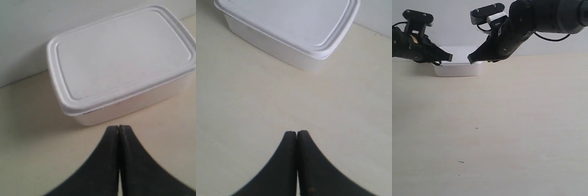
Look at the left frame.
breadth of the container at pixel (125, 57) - 18 cm
